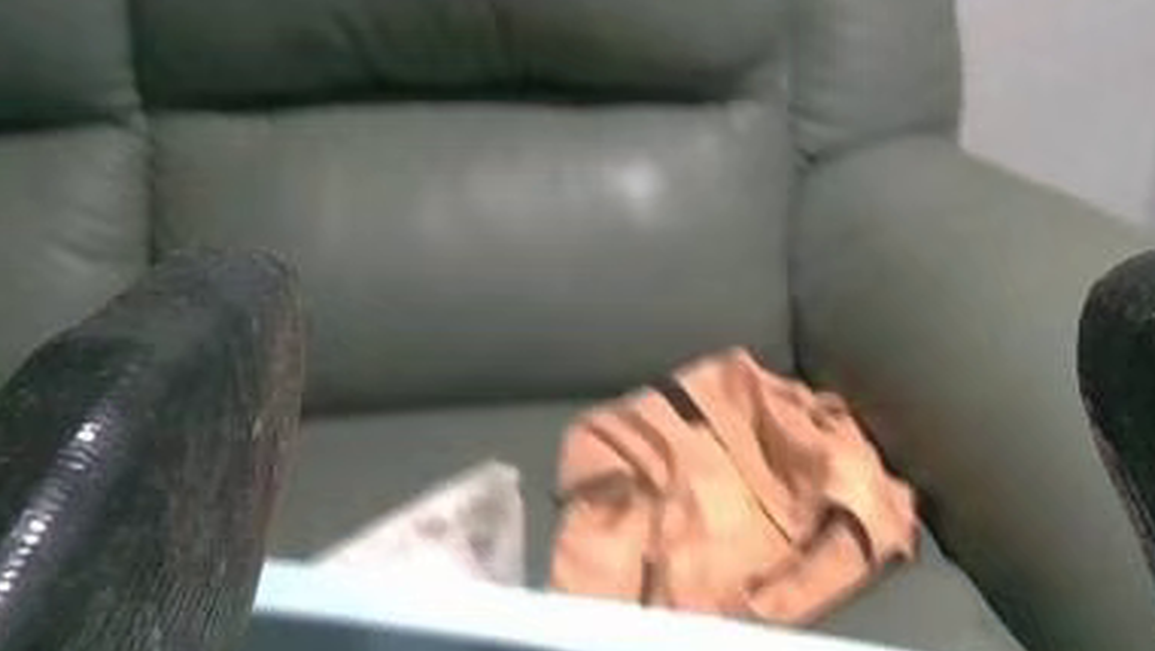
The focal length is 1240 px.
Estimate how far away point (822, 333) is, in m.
0.939
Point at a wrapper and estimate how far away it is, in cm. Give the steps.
Position in the image: (727, 491)
Edge pixels: (561, 459), (919, 511)
Size in pixels = sqrt((919 - 561)^2 + (511 - 459)^2) = 362 px
Actual size: about 24.1 cm
Distance from the camera = focal length * actual size / size in pixels = 1240 * 24.1 / 362 = 82.6 cm
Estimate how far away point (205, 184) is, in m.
0.962
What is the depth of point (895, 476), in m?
0.849
